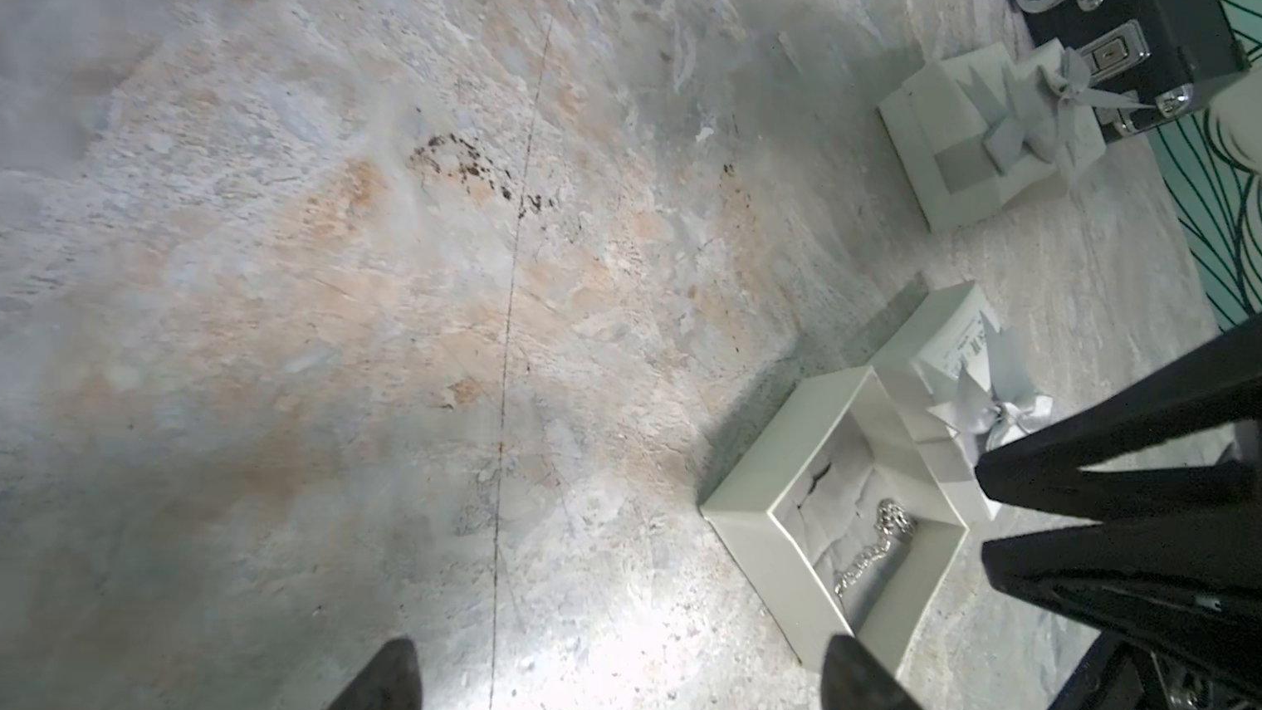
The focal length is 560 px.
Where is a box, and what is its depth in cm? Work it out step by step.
Position in the image: (843, 399)
Endpoints: (773, 419), (914, 630)
Span in pixels = sqrt((914 - 773)^2 + (630 - 419)^2) = 254 px
True span: about 9.4 cm
Depth = focal length * true span / span in pixels = 560 * 9.4 / 254 = 20.7 cm
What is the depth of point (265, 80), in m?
0.15
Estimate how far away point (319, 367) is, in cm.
14.4
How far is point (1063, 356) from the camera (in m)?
0.34
